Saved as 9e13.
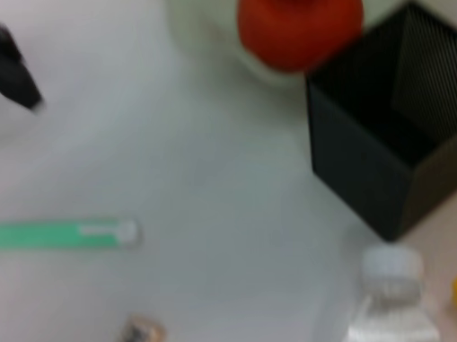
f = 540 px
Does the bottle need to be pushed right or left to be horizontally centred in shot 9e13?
left
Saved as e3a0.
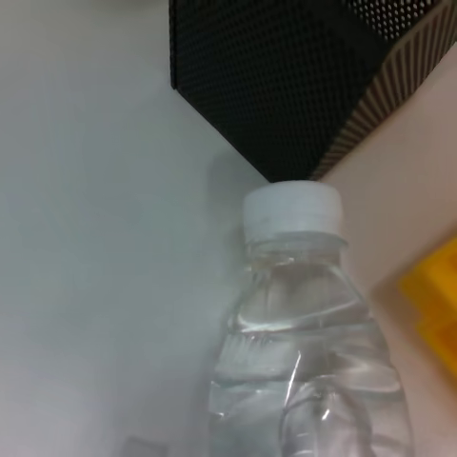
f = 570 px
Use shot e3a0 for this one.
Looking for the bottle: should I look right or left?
right
